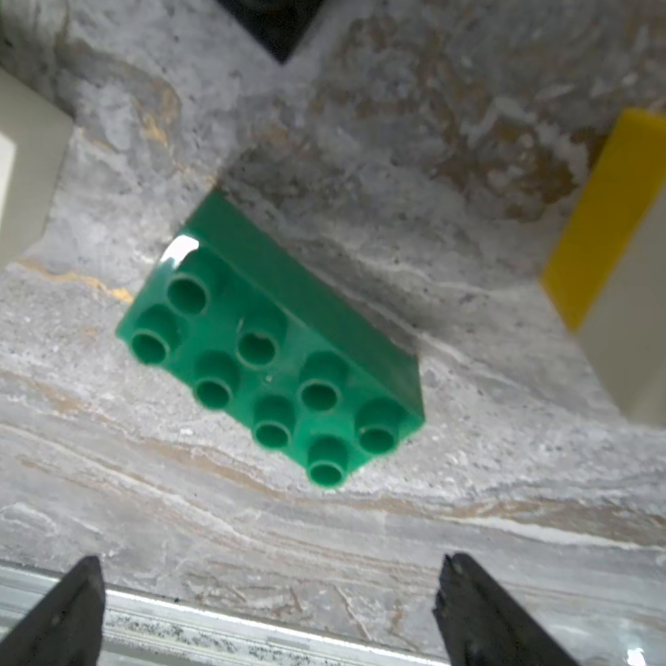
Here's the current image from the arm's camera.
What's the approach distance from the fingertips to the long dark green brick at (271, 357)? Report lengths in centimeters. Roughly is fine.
~1 cm
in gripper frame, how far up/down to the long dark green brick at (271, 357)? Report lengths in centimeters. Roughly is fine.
up 5 cm
